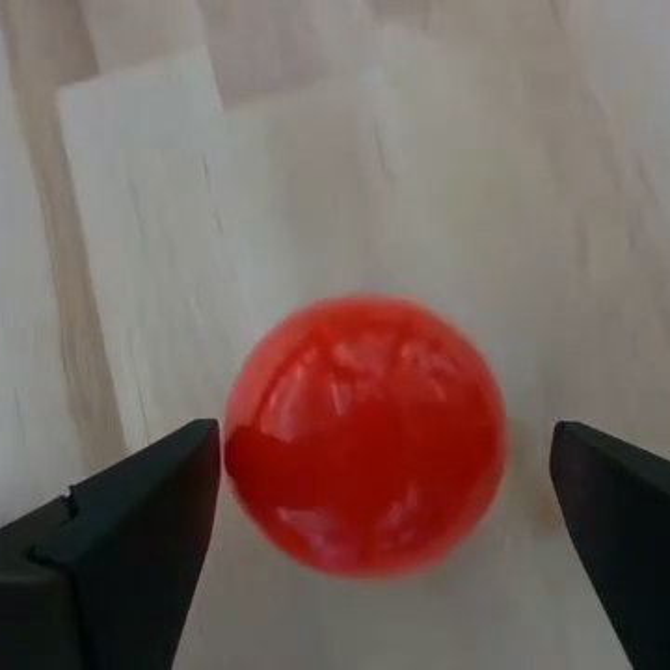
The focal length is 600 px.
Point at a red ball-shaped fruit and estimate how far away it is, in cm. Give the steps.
Pixel: (365, 434)
Endpoints: (364, 296), (364, 576)
Apparent span = 576 − 296 = 280 px
Actual span ≈ 5.0 cm
Distance from the camera = focal length × actual span / apparent span = 600 × 5.0 / 280 = 10.7 cm
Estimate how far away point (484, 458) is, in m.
0.105
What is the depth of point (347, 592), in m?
0.135
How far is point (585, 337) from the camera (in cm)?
13.8
